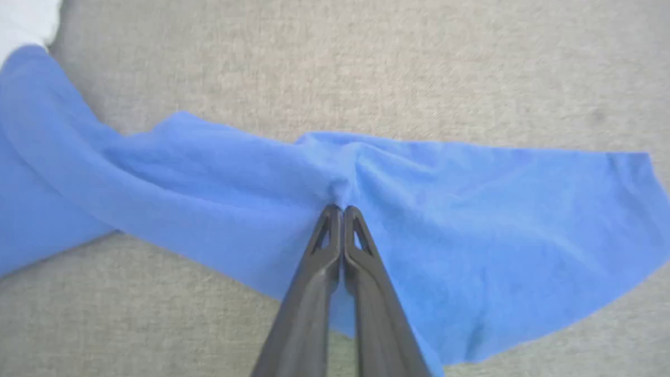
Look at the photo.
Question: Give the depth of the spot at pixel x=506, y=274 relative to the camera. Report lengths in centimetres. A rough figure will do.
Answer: 12

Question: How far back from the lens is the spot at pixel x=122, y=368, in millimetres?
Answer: 105

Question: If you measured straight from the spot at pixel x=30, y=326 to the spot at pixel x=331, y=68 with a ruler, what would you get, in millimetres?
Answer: 174

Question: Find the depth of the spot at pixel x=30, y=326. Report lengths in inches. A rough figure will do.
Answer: 4

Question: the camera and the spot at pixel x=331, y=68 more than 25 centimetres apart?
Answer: No

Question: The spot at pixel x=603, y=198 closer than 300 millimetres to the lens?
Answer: Yes

